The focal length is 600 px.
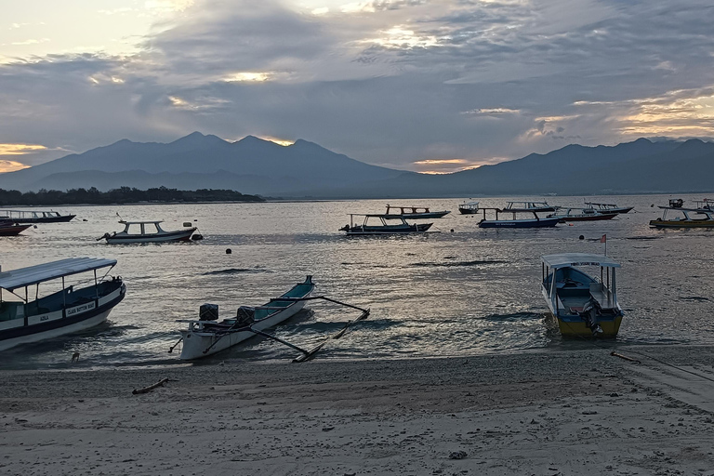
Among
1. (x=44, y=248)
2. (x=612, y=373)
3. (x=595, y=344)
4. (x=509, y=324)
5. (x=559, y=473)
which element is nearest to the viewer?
(x=559, y=473)

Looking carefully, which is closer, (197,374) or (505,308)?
(197,374)

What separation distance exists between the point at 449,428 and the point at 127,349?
1222 centimetres

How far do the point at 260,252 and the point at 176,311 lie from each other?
92.5 ft

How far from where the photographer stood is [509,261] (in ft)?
135

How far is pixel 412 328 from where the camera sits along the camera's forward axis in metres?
19.9

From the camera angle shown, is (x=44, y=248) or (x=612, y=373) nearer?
(x=612, y=373)

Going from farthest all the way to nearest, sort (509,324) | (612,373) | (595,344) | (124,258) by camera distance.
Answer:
(124,258)
(509,324)
(595,344)
(612,373)

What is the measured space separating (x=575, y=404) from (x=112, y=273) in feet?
111

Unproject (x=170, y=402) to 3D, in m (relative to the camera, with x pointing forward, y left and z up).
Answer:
(11.62, 3.61, -3.18)

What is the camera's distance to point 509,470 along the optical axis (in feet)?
24.8

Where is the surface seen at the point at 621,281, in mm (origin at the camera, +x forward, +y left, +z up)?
(30312, -13369, -2185)

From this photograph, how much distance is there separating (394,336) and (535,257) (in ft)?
92.5

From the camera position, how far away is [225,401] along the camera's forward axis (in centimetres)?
1158

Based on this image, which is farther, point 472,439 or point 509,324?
point 509,324

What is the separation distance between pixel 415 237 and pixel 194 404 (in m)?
56.7

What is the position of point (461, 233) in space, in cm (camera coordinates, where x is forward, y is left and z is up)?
(7412, -1293, 52)

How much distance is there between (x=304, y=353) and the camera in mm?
16469

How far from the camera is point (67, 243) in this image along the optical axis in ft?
218

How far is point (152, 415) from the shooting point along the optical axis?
10664 mm

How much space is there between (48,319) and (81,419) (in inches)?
397

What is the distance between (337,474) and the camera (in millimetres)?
7625

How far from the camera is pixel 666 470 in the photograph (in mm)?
7414
